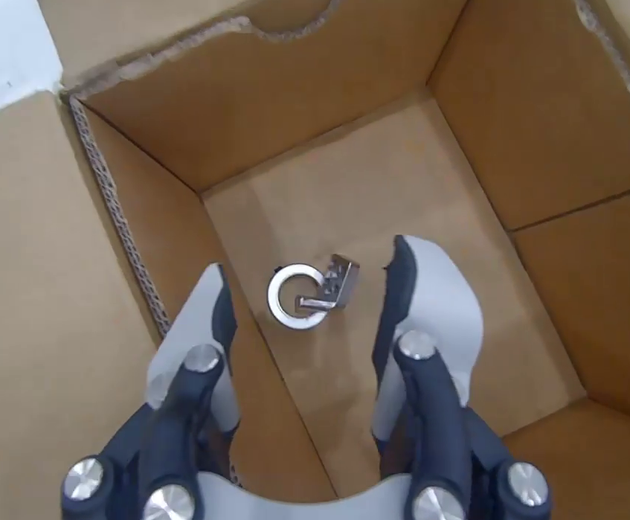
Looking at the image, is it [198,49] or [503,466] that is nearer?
[503,466]

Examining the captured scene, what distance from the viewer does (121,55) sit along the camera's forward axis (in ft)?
0.469

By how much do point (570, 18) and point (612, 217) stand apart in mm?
103

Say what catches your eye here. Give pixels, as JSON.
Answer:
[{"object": "small metal ring fitting", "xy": [277, 308]}]

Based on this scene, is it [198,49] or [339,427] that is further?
[339,427]

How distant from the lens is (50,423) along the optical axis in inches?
5.00

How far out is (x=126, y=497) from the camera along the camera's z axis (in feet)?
0.226

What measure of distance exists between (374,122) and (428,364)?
0.835 ft

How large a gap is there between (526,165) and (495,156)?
3.0 cm

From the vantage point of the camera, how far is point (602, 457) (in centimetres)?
21.4

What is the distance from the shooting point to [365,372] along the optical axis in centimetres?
28.2

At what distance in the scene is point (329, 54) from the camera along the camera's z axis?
18.9cm

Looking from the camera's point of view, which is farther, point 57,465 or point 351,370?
point 351,370

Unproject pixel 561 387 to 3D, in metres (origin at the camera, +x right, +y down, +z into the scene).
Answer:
(0.201, 0.105, 0.278)

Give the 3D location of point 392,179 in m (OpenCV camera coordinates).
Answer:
(0.061, -0.066, 0.291)

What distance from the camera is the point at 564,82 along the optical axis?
17.3 centimetres

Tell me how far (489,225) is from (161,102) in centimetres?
25.0

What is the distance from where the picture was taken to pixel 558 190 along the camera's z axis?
0.214 m
